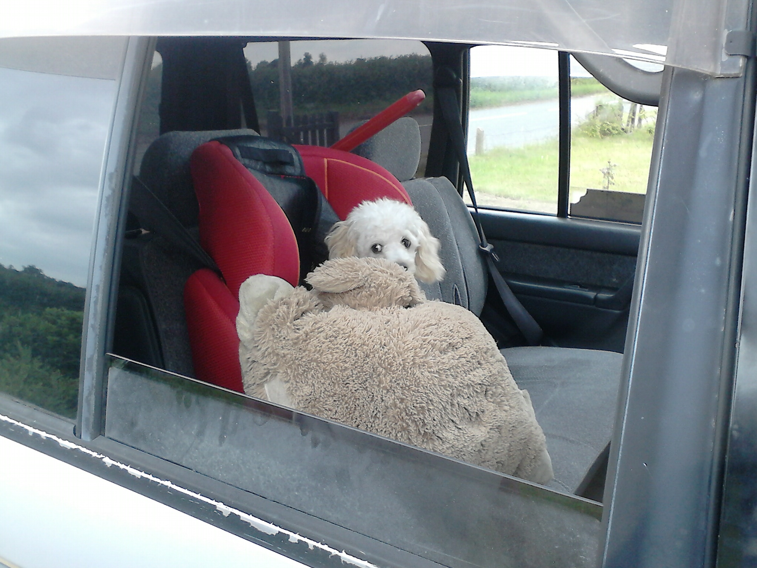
the black seat belt webbing at (486, 249) observed depth - 2.44 metres
lens-to-fluffy stuffed animal at (389, 364) distance - 1.39 metres
